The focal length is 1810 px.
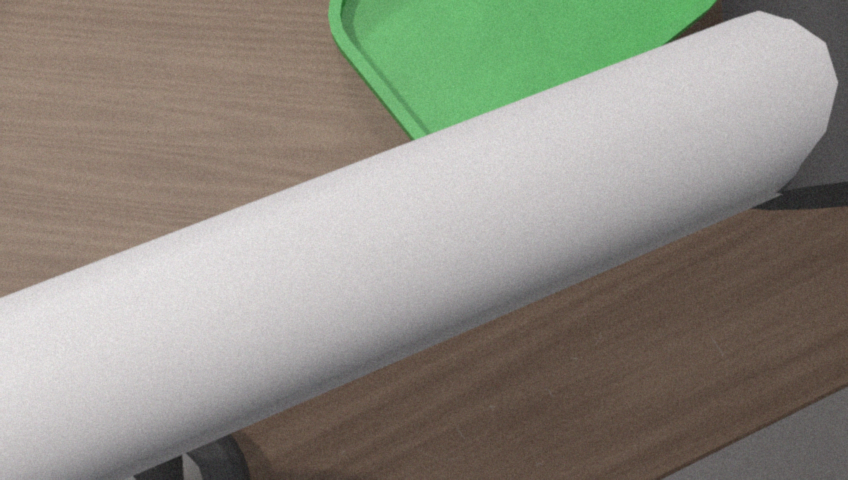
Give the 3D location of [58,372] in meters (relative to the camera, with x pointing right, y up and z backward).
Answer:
(-0.076, -0.027, -0.374)

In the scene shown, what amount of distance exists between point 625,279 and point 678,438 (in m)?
0.075

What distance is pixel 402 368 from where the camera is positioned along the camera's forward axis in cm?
81.4

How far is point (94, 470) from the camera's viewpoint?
383mm

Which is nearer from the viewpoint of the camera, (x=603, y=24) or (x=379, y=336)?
(x=379, y=336)

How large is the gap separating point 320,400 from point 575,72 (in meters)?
0.189

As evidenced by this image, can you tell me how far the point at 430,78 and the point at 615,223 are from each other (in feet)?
1.320

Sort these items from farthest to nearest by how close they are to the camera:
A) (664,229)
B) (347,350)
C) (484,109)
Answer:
(484,109) > (664,229) > (347,350)

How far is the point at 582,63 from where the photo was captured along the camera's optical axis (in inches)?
32.43

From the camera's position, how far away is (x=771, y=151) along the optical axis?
0.446 m

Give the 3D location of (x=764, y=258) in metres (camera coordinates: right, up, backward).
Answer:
(0.155, -0.008, -0.820)

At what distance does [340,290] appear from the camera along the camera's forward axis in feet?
1.306

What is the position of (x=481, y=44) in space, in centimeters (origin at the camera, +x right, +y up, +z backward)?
(2.6, 8.9, -82.5)

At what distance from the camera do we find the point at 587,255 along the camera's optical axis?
43.0cm

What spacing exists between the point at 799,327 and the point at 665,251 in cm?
6.9

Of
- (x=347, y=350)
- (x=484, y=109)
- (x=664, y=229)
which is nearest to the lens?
(x=347, y=350)

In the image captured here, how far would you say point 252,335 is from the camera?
390 mm

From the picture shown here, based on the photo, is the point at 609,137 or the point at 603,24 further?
the point at 603,24

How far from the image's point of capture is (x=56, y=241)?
2.685 feet

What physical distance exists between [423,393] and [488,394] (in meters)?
0.029

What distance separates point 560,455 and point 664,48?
0.385 metres

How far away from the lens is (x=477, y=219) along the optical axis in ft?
1.353
